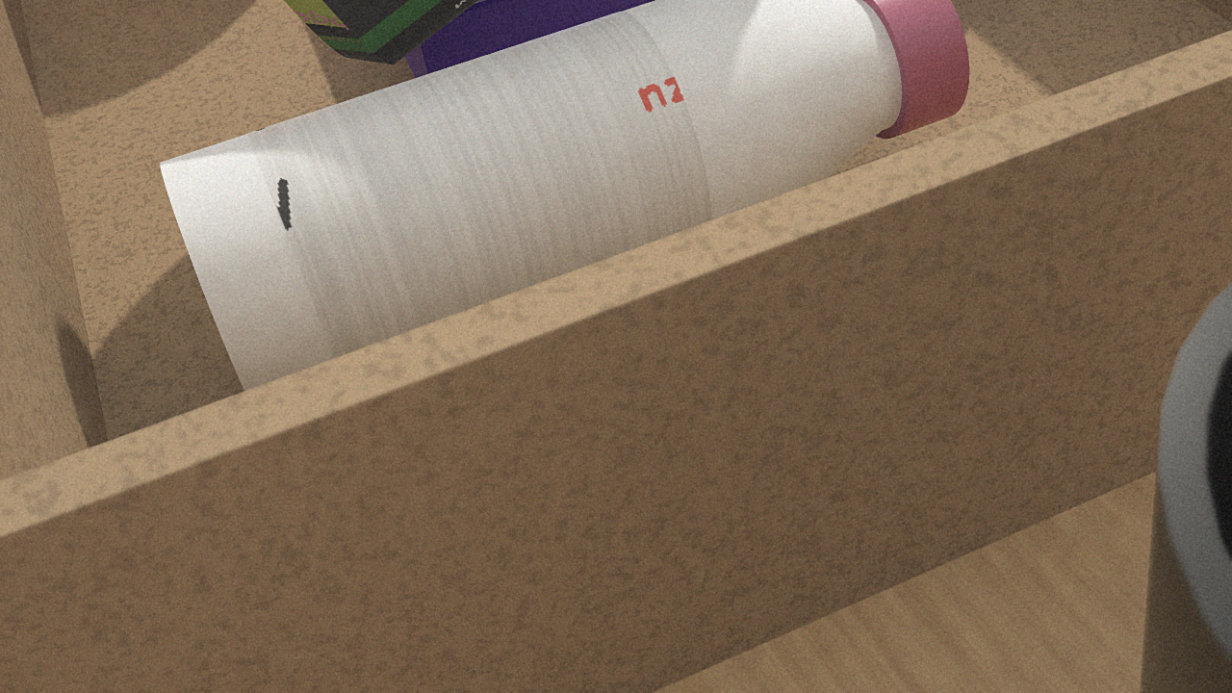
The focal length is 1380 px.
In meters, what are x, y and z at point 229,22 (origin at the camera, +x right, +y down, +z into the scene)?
(-0.097, -0.082, 0.347)

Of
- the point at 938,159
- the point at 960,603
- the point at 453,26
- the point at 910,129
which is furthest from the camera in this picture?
the point at 453,26

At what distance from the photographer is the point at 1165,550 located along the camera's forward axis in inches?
3.63

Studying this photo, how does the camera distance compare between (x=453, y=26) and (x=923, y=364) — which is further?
(x=453, y=26)

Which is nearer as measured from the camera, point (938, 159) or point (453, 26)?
point (938, 159)

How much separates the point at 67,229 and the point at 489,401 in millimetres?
178

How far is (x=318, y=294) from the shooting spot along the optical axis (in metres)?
0.218

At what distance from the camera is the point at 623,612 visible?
0.184 metres

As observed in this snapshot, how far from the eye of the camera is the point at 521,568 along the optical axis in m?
0.170

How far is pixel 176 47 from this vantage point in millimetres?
341

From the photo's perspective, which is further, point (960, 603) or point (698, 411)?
point (960, 603)

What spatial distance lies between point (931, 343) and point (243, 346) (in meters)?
0.107

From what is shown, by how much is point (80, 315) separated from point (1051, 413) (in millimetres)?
182

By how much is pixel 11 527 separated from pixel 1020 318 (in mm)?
122

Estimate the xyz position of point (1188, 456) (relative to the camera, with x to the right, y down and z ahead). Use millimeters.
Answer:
(39, 7, 94)

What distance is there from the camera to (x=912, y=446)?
18.7cm

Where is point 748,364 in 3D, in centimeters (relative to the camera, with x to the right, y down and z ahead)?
(1.6, 0.2, 16.3)

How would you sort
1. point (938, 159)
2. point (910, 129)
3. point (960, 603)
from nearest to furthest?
point (938, 159)
point (960, 603)
point (910, 129)

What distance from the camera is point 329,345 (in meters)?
0.222

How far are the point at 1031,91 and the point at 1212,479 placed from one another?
0.194 meters

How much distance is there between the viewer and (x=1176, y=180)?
0.568 ft

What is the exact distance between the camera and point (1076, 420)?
0.653 ft
